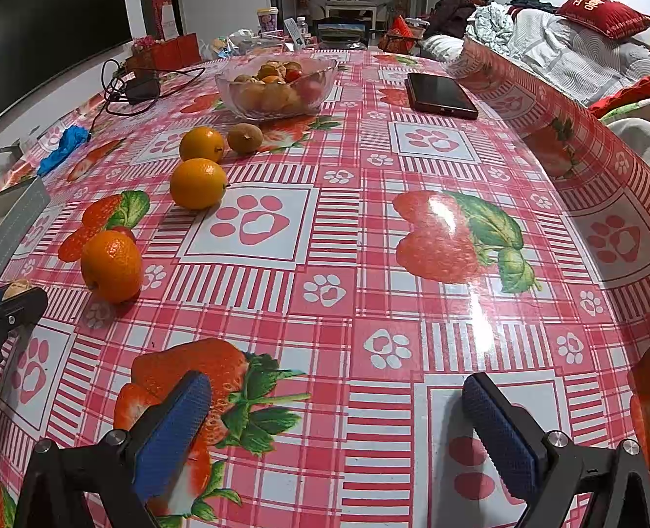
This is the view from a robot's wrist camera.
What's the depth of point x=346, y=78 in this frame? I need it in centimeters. 37.3 centimeters from the camera.
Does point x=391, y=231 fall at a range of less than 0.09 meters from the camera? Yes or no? no
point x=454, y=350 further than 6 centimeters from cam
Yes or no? yes
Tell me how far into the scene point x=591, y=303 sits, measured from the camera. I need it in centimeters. Somewhere near 12.4 centimeters.
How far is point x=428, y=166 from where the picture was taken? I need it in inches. About 8.2 inches.
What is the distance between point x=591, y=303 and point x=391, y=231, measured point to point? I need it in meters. About 0.131 meters, straight-line.
